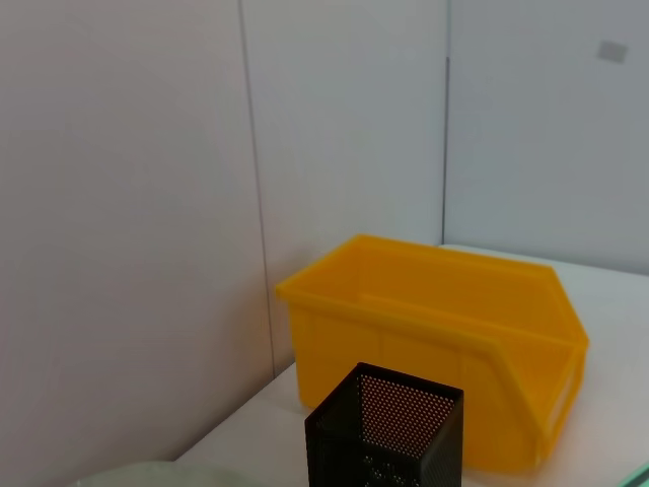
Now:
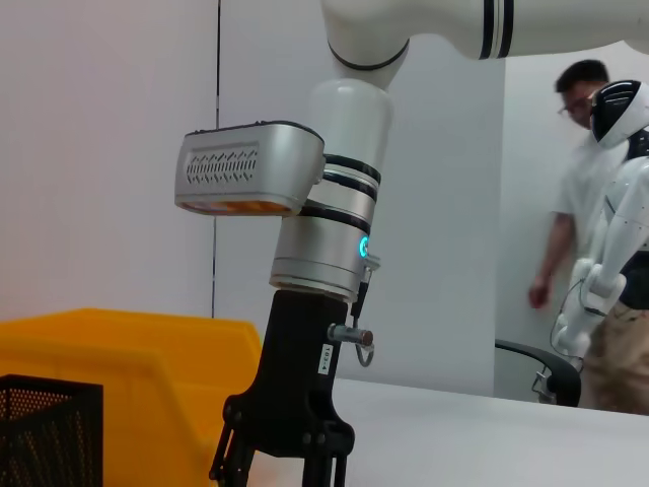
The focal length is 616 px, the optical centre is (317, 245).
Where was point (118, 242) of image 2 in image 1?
[371, 145]
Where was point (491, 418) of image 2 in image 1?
out of view
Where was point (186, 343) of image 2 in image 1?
[476, 281]
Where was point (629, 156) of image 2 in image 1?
out of view
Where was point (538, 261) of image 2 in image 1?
out of view
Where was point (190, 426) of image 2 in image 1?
[531, 412]
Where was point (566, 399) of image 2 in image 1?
out of view
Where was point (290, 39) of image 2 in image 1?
out of view
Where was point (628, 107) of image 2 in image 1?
out of view
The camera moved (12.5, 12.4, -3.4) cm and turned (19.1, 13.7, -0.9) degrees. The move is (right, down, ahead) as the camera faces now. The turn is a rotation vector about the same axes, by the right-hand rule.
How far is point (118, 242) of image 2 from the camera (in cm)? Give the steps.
Same point in image 1: (371, 145)
Lens distortion: small
Corrected for the turn = (371, 145) rotated by (-19.1, -13.7, 0.9) degrees = (221, 353)
Disparity in y = 353 - 242 = 111 px
Pixels from centre = 353 - 245 = 108 px
Depth = (focal length · move down - pixels from centre · move ahead) / disparity = (616 · 12.4 - 108 · (-3.4)) / 111 = (7638.4 - (-367.2)) / 111 = 8005.6 / 111 = 72.1 cm
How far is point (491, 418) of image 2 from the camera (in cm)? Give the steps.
Same point in image 1: out of view, so can't triangulate
Depth by eye ≈ 67.9 cm
